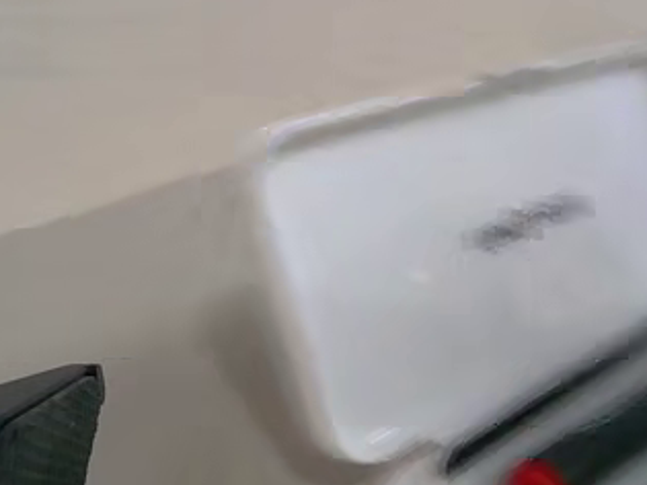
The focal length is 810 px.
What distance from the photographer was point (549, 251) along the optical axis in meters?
0.24

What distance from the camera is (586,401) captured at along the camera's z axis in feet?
0.74

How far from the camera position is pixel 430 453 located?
0.678 ft

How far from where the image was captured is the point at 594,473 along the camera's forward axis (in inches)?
7.88

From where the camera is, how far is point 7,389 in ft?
0.28

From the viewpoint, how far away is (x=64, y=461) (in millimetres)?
86
